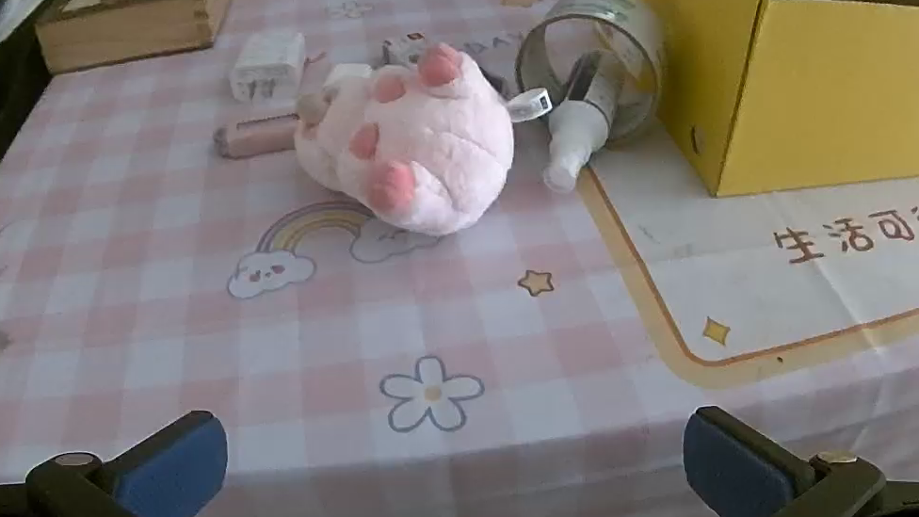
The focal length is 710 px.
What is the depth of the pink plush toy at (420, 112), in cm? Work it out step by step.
Actual span ≈ 8.1 cm
Edge pixels: (365, 207), (457, 50)
Span in the image = sqrt((457 - 365)^2 + (207 - 50)^2) = 182 px
Depth = focal length * actual span / span in the image = 710 * 8.1 / 182 = 31.6 cm
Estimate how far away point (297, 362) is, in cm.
28.9
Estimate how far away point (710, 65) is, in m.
0.35
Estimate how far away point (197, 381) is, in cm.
28.0
